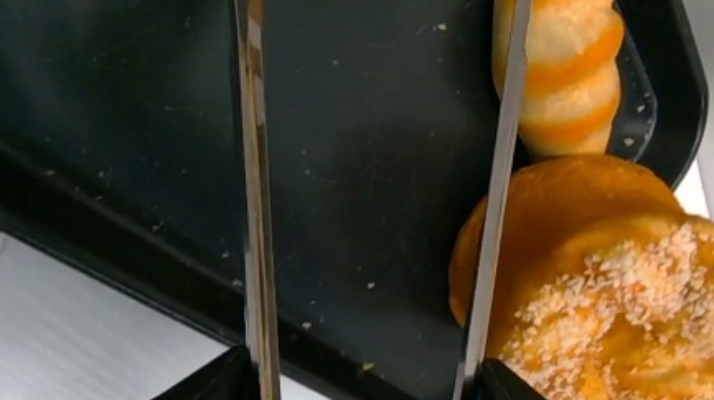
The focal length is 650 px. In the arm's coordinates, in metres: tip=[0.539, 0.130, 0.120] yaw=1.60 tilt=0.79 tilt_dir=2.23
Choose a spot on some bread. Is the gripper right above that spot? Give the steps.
Bread: pixel (627, 295)
Going straight down, the gripper lands at: (186, 243)
Offset right in the picture ≈ 0.119 m
Offset up in the picture ≈ -0.019 m
Picture right, in the arm's axes = (cos(yaw), sin(yaw)) = (cos(1.60), sin(1.60)) = (-0.029, 1.000)
Picture up, in the arm's axes = (-sin(yaw), cos(yaw)) = (-1.000, -0.029)
Move = offset right · picture right + offset up · picture up = 0.119 · (-0.029, 1.000) + (-0.019) · (-1.000, -0.029) = (0.016, 0.120) m
Target = tip + move = (0.539, 0.130) + (0.016, 0.120) = (0.555, 0.250) m
Length of the move = √(0.016² + 0.120²) = 0.121 m
Lined up (within 0.02 m)? 0.121 ≥ 0.02, so no
